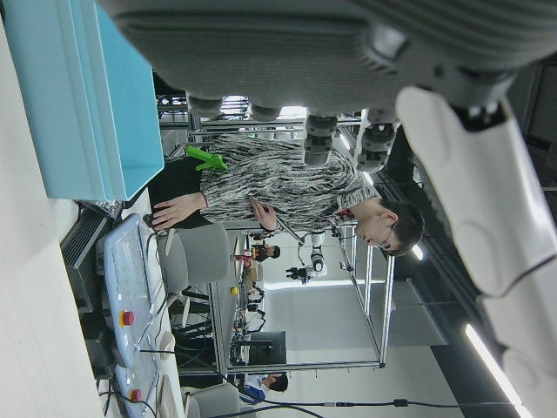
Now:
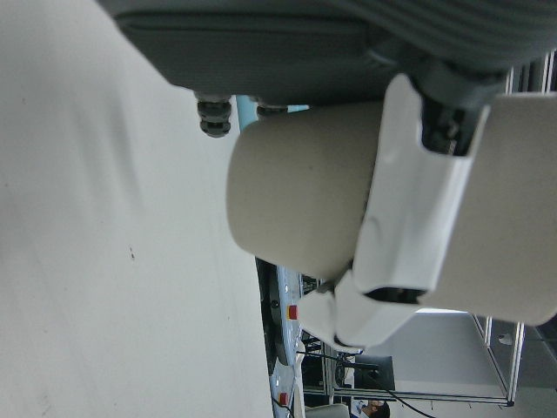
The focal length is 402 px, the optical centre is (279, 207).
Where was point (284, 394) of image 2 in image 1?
[136, 391]
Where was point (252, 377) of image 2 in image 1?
[65, 390]
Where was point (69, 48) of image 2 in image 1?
out of view
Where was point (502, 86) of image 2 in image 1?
on the gripper
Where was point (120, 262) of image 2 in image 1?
out of view
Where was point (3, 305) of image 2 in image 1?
out of view
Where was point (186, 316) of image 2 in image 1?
out of view
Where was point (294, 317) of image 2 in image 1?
[128, 323]
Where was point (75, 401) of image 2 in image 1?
out of view
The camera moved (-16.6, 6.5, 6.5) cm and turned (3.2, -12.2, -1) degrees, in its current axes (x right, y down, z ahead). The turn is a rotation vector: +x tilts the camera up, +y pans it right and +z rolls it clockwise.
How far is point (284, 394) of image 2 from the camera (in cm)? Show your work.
Match in image 1: (136, 391)
Lens distortion: small
Without the rotation = (136, 391) rotated by (-3.2, 12.2, 1) degrees = (221, 407)
Parallax in x = 221 − 284 = -63 px
Pixels from centre = 221 − 279 = -58 px
Depth = (focal length × move right − pixels from centre × move ahead) / parallax = (402 × (-16.6) − (-58) × 6.5) / (-63) = (-6673.2 − (-377)) / (-63) = -6296.2 / (-63) = 99.9 cm
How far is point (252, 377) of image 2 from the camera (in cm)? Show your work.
Match in image 1: (65, 390)
Lens distortion: small
Without the rotation = (65, 390) rotated by (-3.2, 12.2, 1) degrees = (158, 398)
Parallax in x = 158 − 252 = -94 px
Pixels from centre = 158 − 279 = -121 px
Depth = (focal length × move right − pixels from centre × move ahead) / parallax = (402 × (-16.6) − (-121) × 6.5) / (-94) = (-6673.2 − (-786.5)) / (-94) = -5886.7 / (-94) = 62.6 cm
